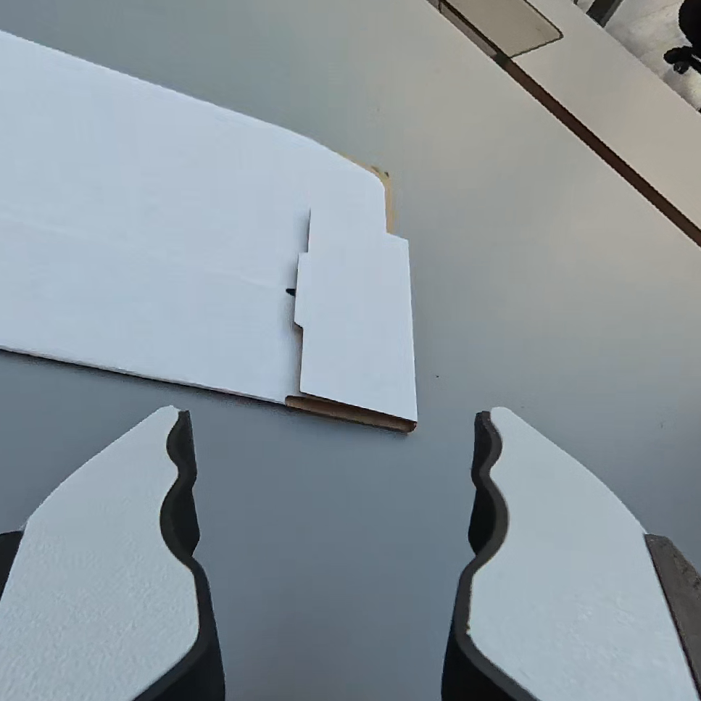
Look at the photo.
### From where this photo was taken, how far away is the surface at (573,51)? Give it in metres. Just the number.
0.506

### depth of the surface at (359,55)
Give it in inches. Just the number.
15.0

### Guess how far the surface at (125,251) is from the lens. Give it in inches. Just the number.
9.1

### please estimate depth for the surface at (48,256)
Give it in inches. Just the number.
8.6

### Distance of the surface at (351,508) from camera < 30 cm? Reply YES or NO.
YES.

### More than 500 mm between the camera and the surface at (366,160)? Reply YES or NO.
NO.

